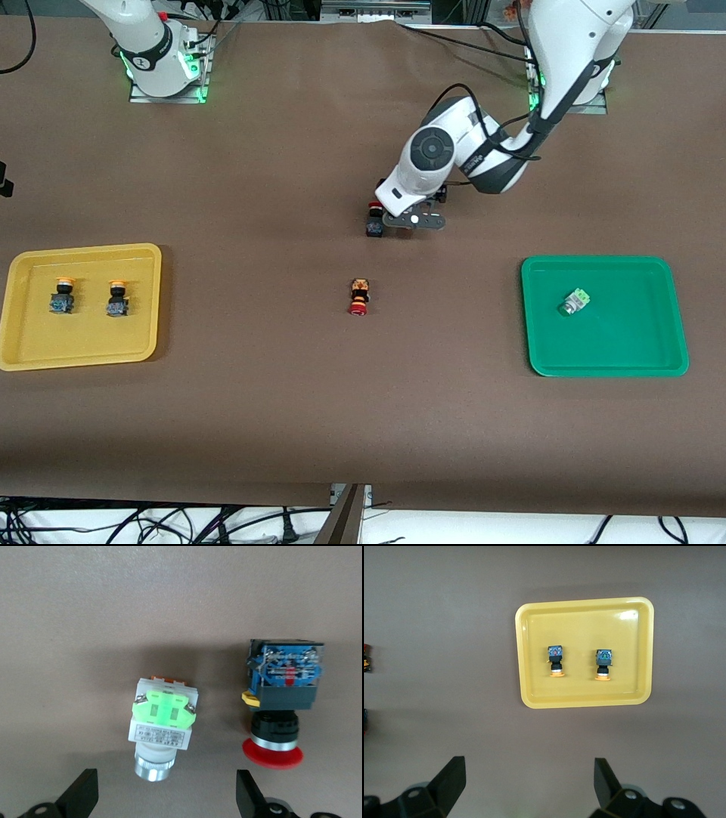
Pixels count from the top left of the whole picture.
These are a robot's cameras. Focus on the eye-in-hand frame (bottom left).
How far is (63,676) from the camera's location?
157 mm

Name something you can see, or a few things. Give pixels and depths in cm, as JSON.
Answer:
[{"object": "red cap", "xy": [274, 758], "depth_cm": 15.1}]

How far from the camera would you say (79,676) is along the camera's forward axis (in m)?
0.158

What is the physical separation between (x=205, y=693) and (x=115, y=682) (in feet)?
0.206

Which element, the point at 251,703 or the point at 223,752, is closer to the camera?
the point at 251,703

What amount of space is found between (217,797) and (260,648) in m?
0.131

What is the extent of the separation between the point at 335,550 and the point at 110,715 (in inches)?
6.96

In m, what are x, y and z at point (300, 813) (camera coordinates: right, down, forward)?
(0.107, 0.117, 0.204)

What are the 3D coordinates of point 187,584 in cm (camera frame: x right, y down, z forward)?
(0.4, -5.9, 14.2)

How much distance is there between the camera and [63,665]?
0.155m

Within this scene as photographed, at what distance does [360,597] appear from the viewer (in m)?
0.148

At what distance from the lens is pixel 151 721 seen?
0.455 feet

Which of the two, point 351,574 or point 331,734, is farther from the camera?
point 331,734

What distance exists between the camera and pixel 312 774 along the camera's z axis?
0.191 meters

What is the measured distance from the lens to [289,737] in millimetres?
148

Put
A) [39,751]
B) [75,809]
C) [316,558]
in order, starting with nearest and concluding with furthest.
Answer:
[75,809]
[316,558]
[39,751]

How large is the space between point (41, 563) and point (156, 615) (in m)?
0.071

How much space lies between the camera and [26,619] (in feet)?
0.476
